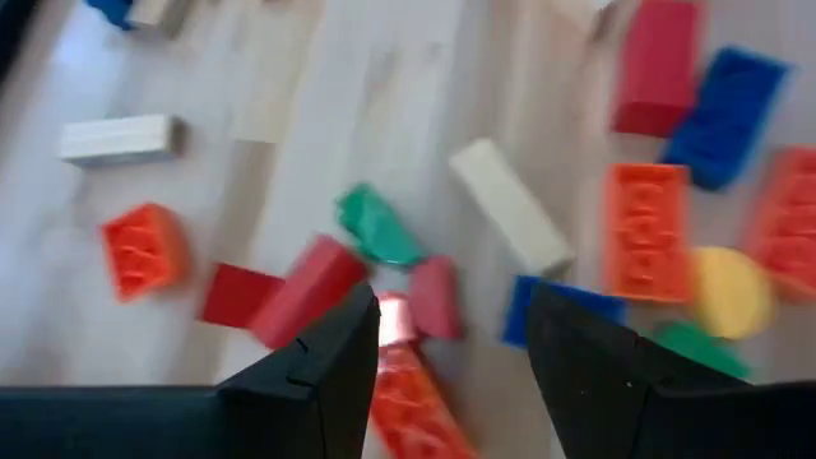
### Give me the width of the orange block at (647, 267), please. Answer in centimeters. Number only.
3.4

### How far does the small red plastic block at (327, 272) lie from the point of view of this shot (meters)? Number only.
0.198

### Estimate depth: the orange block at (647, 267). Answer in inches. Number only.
7.2

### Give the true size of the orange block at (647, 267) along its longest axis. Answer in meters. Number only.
0.063

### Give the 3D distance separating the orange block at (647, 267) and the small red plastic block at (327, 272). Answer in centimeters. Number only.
14.6

